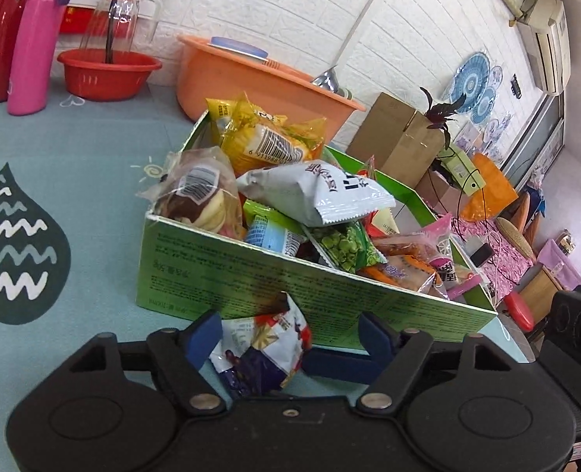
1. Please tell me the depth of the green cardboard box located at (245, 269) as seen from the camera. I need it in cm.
13.2 cm or so.
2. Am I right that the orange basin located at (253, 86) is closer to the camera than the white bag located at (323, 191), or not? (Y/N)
N
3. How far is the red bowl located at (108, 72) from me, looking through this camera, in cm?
The depth is 28.8 cm.
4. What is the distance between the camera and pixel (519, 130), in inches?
55.9 in, roughly.
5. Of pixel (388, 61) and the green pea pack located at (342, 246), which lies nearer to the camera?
Looks like the green pea pack located at (342, 246).
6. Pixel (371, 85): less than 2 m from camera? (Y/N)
Y
